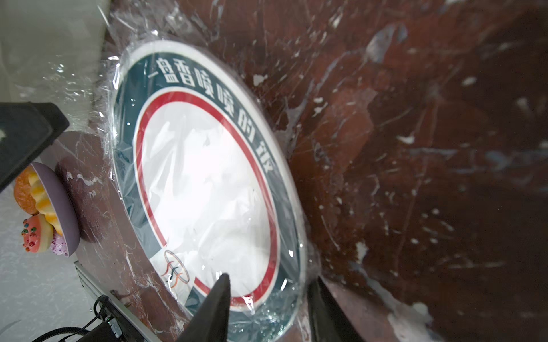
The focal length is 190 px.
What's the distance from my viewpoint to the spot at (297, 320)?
12.0cm
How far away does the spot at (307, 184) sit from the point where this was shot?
9.4cm
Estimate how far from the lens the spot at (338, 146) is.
8.2cm
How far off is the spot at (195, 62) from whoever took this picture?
8.6cm
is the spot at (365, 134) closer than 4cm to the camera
No
